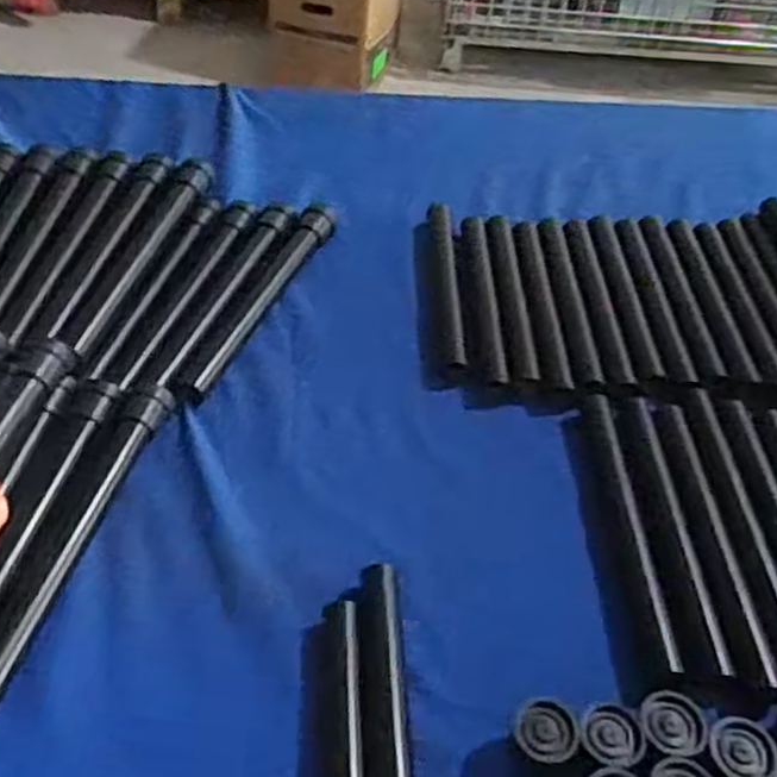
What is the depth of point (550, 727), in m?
0.478
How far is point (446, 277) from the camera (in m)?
0.776
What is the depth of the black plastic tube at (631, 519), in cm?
60.3
